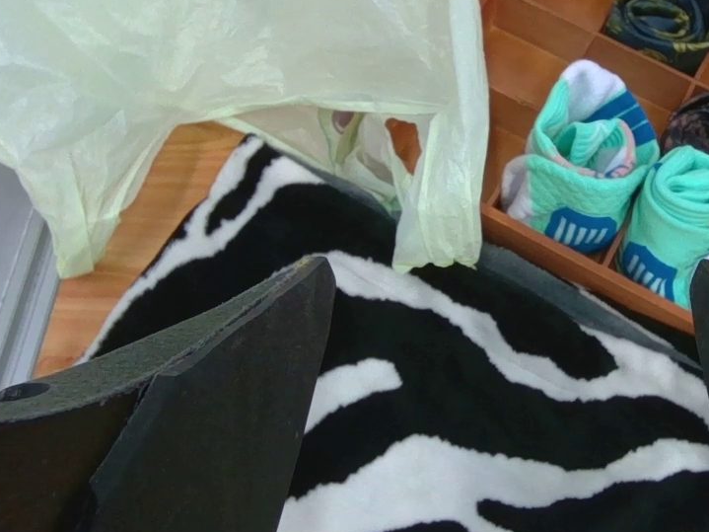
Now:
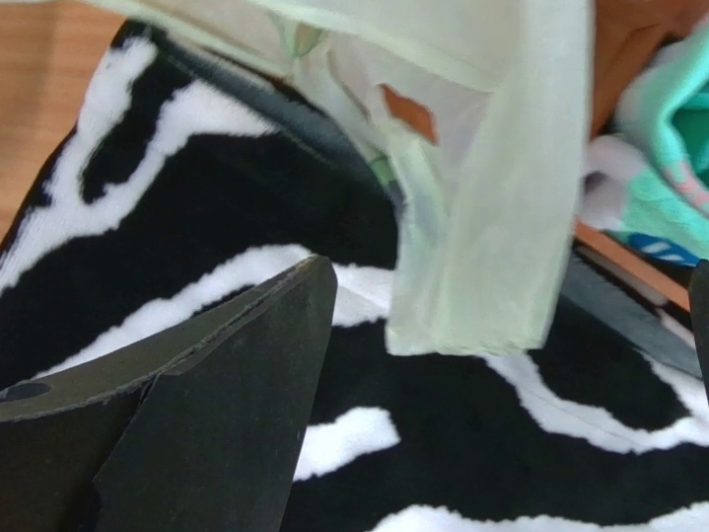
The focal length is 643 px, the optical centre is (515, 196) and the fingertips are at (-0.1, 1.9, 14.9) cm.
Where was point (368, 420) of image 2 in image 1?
[379, 369]
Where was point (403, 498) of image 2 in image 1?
[406, 429]
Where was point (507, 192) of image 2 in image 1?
[448, 151]
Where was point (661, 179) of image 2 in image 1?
[541, 156]
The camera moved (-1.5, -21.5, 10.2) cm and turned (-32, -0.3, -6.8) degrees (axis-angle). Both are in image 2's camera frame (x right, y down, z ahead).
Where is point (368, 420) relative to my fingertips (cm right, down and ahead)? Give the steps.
Match in image 1: (379, 369)
Lens distortion: small
With the camera's turn undone = (379, 369) rotated by (32, 0.3, 6.8) degrees = (383, -17)
Disparity in y = -17 - 420 = -437 px
Pixels from centre = -17 - 196 = -213 px
Depth = (focal length * move down - pixels from centre * move ahead) / disparity = (643 * (-21.5) - (-213) * 10.2) / (-437) = (-13824.5 - (-2172.6)) / (-437) = -11651.9 / (-437) = 26.7 cm
Right of the camera = (x - centre x) * depth / focal length = (368 - 515) * 26.7 / 643 = -6.1 cm
Down from the camera = (y - centre y) * depth / focal length = (420 - 196) * 26.7 / 643 = 9.3 cm
Offset = (right, down, depth) - fingertips = (-6.1, 9.3, 26.7) - (-0.1, 1.9, 14.9) = (-6.0, 7.4, 11.8) cm
Is that point where the fingertips would close? no
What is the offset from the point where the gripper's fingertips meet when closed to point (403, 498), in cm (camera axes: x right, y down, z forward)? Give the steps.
Match in image 1: (406, 429)
Lens distortion: small
With the camera's turn undone = (406, 429) rotated by (32, 0.3, 6.8) degrees = (409, 45)
Disparity in y = 45 - 498 = -453 px
Pixels from centre = 45 - 196 = -151 px
Depth = (focal length * move down - pixels from centre * move ahead) / disparity = (643 * (-21.5) - (-151) * 10.2) / (-453) = (-13824.5 - (-1540.2)) / (-453) = -12284.3 / (-453) = 27.1 cm
Right of the camera = (x - centre x) * depth / focal length = (403 - 515) * 27.1 / 643 = -4.7 cm
Down from the camera = (y - centre y) * depth / focal length = (498 - 196) * 27.1 / 643 = 12.7 cm
Offset = (right, down, depth) - fingertips = (-4.7, 12.7, 27.1) - (-0.1, 1.9, 14.9) = (-4.6, 10.8, 12.2) cm
Is that point where the fingertips would close? no
